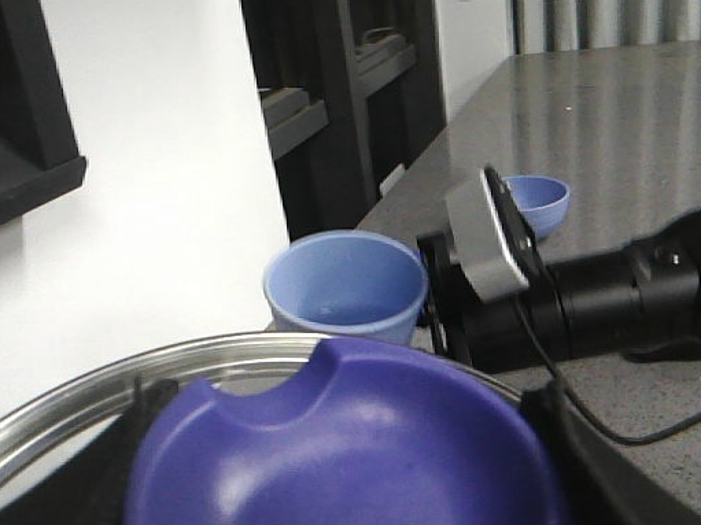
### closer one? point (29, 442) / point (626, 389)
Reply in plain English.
Point (29, 442), by the look of it.

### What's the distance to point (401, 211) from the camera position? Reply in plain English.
It's roughly 1201 millimetres from the lens.

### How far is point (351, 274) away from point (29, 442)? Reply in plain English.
My estimate is 235 millimetres.

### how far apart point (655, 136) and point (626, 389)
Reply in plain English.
Around 877 millimetres, point to point.

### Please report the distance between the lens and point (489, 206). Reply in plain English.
It's about 304 millimetres away.

